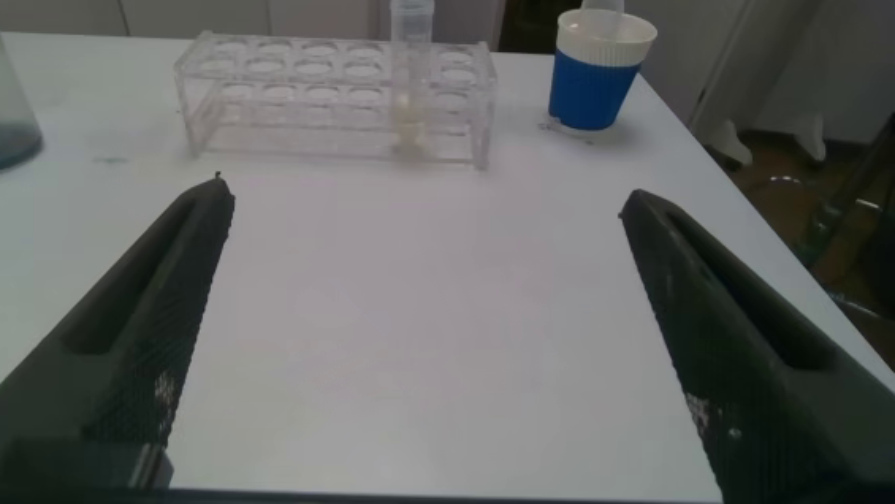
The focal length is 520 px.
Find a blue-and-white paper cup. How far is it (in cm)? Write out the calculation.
Position in the image: (597, 59)
Endpoints: (594, 131), (609, 11)
Apparent size = sqrt((609 - 594)^2 + (131 - 11)^2) = 121 px
Real size: about 9.8 cm
Distance = focal length * real size / apparent size = 520 * 9.8 / 121 = 42.1 cm
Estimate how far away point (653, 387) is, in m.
0.265
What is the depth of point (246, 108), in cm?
40.4
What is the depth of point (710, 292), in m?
0.088
